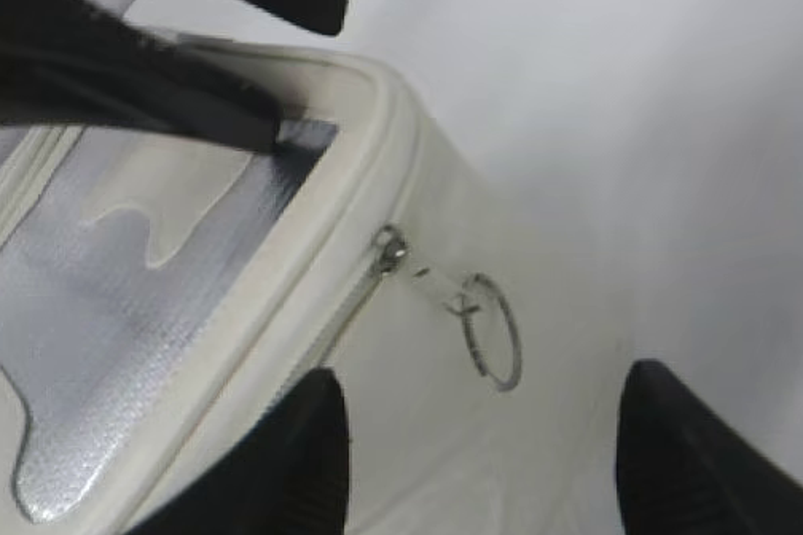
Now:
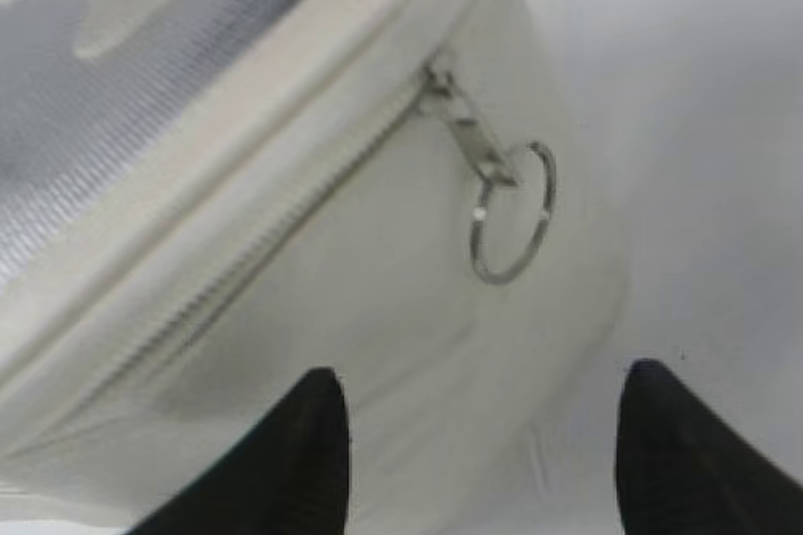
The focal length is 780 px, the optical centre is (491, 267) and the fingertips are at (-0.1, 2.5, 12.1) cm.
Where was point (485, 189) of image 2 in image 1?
[463, 318]
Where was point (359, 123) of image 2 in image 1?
[332, 294]
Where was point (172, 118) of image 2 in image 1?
[213, 309]
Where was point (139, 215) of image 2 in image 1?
[198, 383]
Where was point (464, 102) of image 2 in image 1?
[417, 258]
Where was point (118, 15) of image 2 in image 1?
[173, 229]
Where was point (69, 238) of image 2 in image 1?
[159, 407]
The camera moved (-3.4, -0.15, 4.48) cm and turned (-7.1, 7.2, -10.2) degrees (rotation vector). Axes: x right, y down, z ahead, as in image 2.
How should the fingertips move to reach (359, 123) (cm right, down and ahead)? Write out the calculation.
In image 1: (332, 294)
Lens distortion: small
Corrected for the turn = (332, 294) rotated by (7.1, -7.2, 10.2) degrees = (232, 158)
Shift in x = 232 - 359 = -127 px
Pixels from centre = 232 - 491 = -259 px
Depth = (focal length · move right - pixels from centre · move ahead) / shift = (780 · (-3.4) - (-259) · 4.48) / (-127) = (-2652 - (-1160.32)) / (-127) = -1491.68 / (-127) = 11.7 cm
Right of the camera = (x - centre x) · depth / focal length = (359 - 491) · 11.7 / 780 = -2.0 cm
Down from the camera = (y - centre y) · depth / focal length = (123 - 267) · 11.7 / 780 = -2.2 cm
Offset = (right, down, depth) - fingertips = (-2.0, -2.2, 11.7) - (-0.1, 2.5, 12.1) = (-1.9, -4.7, -0.4) cm
Between the fingers? no
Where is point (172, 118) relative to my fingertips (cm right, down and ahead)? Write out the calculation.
In image 1: (213, 309)
Lens distortion: small
Corrected for the turn = (213, 309) rotated by (7.1, -7.2, 10.2) degrees = (101, 150)
Shift in x = 101 - 172 = -71 px
Pixels from centre = 101 - 491 = -390 px
Depth = (focal length · move right - pixels from centre · move ahead) / shift = (780 · (-3.4) - (-390) · 4.48) / (-71) = (-2652 - (-1747.2)) / (-71) = -904.8 / (-71) = 12.7 cm
Right of the camera = (x - centre x) · depth / focal length = (172 - 491) · 12.7 / 780 = -5.2 cm
Down from the camera = (y - centre y) · depth / focal length = (118 - 267) · 12.7 / 780 = -2.4 cm
Offset = (right, down, depth) - fingertips = (-5.2, -2.4, 12.7) - (-0.1, 2.5, 12.1) = (-5.1, -4.9, 0.6) cm
Between the fingers? no
